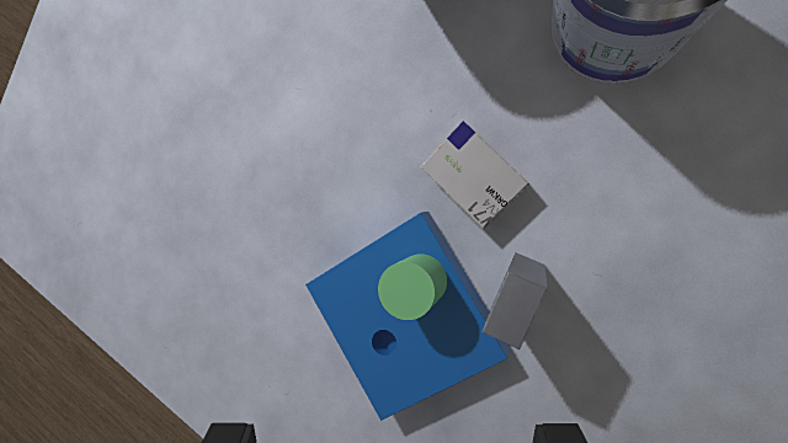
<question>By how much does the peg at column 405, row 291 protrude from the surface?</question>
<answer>roughly 0.037 m</answer>
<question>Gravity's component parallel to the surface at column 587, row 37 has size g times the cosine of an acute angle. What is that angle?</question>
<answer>roughly 0 degrees</answer>
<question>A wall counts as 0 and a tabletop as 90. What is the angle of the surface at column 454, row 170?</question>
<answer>roughly 90 degrees</answer>
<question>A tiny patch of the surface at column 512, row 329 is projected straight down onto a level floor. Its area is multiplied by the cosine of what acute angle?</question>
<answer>roughly 0 degrees</answer>
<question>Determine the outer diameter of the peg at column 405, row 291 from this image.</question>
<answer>roughly 0.033 m</answer>
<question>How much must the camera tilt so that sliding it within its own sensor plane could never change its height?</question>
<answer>roughly 17 degrees</answer>
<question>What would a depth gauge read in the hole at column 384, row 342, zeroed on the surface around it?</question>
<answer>roughly 0.013 m</answer>
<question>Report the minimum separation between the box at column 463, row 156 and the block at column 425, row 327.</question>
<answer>roughly 0.020 m</answer>
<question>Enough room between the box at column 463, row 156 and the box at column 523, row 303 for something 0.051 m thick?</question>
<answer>no</answer>
